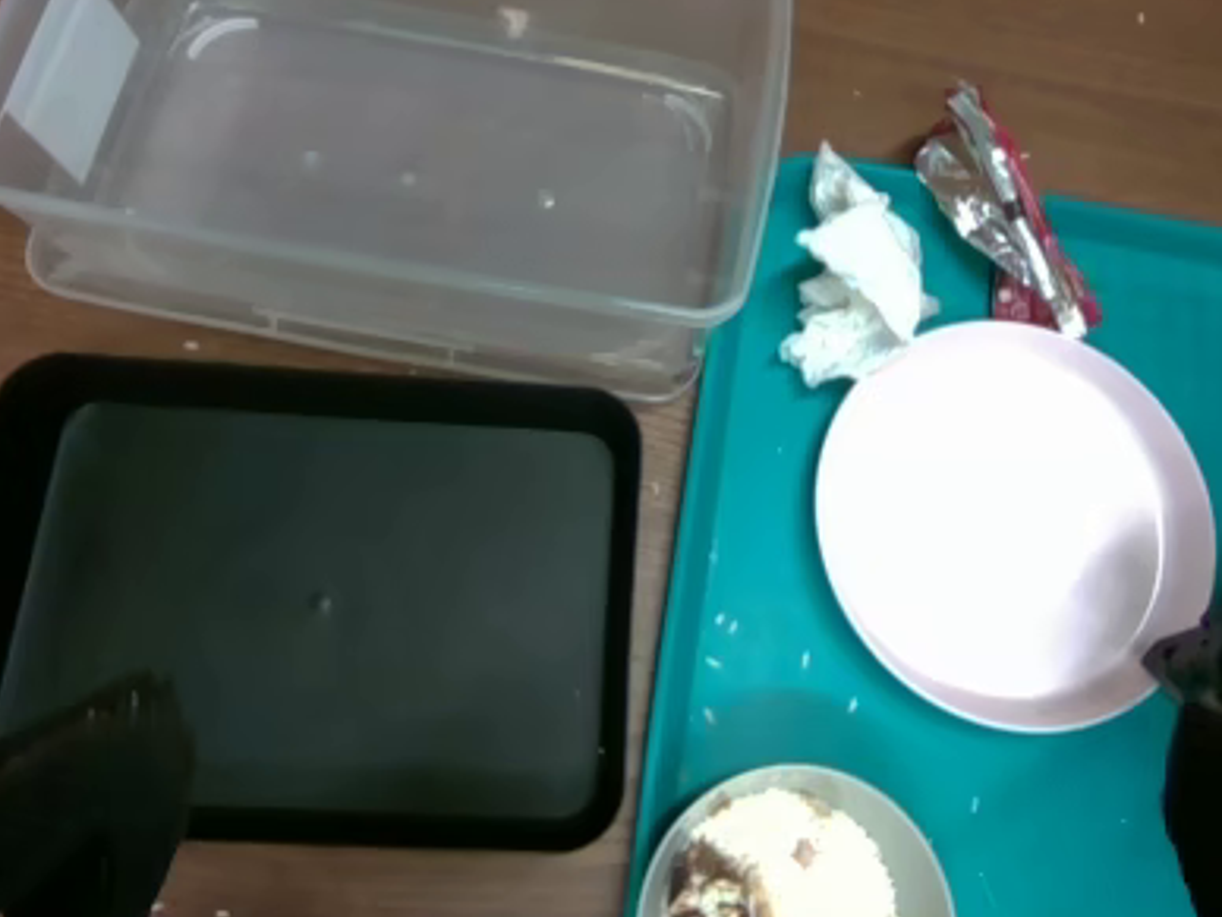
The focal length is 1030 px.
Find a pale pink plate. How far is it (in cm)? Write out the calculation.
Pixel: (1012, 505)
Endpoints: (892, 363), (1141, 696)
Apparent size = sqrt((1141 - 892)^2 + (696 - 363)^2) = 416 px
Actual size ≈ 18.4 cm
Depth = focal length * actual size / apparent size = 1030 * 18.4 / 416 = 45.6 cm
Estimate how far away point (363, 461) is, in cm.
46.2
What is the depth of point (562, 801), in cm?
42.3
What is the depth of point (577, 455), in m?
0.472
